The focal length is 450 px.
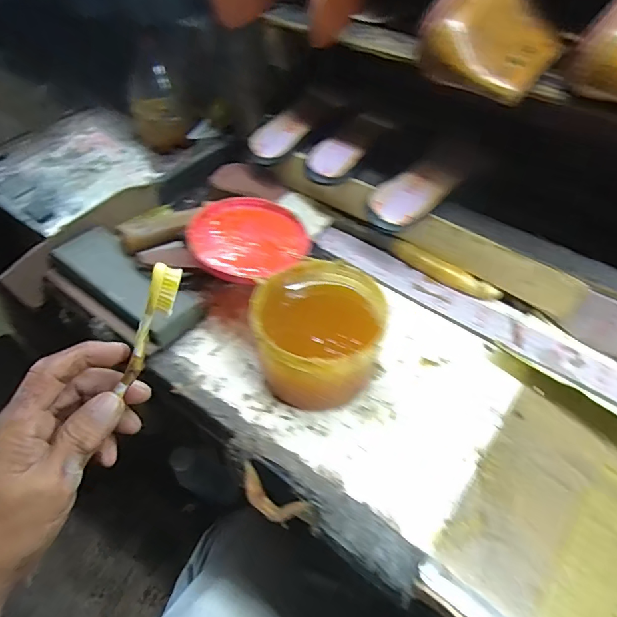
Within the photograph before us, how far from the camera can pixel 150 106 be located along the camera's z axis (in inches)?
27.51

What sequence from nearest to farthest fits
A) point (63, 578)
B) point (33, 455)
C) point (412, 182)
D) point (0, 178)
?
1. point (33, 455)
2. point (412, 182)
3. point (0, 178)
4. point (63, 578)

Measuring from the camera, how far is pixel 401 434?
0.410 metres

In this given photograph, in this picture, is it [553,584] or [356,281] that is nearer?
[553,584]

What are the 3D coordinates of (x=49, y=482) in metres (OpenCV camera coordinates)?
(-0.154, 0.103, 0.268)

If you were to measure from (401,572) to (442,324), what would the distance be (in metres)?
0.256

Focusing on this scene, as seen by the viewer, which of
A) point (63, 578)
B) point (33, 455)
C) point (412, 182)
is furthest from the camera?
point (63, 578)

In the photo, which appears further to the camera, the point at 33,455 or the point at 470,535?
the point at 470,535

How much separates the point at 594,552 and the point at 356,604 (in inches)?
27.13

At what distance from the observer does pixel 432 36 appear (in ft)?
1.076

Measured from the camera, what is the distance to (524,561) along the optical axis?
0.340m

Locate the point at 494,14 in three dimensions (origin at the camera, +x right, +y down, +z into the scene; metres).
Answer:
(0.133, -0.210, 0.322)

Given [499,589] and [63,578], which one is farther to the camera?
[63,578]

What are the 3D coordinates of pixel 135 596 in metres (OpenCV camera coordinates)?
(-0.366, 0.609, 0.955)

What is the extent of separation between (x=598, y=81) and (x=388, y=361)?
0.935ft

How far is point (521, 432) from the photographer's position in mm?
406

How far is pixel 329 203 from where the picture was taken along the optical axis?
57.9cm

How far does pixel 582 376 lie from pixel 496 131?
378 millimetres

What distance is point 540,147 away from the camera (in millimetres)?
643

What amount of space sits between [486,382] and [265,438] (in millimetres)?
222

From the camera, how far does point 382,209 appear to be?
49.8 centimetres

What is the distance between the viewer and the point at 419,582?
325 mm

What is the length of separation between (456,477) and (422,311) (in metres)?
0.187
